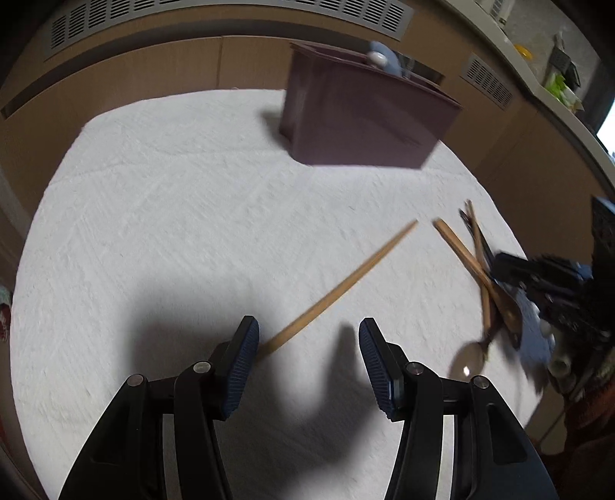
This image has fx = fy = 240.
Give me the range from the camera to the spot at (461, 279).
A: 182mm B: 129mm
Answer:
A
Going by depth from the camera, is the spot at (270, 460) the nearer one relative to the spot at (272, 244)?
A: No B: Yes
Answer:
B
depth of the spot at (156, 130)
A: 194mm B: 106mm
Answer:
A
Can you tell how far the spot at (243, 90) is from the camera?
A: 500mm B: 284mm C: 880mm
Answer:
B
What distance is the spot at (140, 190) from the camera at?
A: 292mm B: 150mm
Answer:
B
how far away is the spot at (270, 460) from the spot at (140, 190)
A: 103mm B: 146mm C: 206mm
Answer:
C
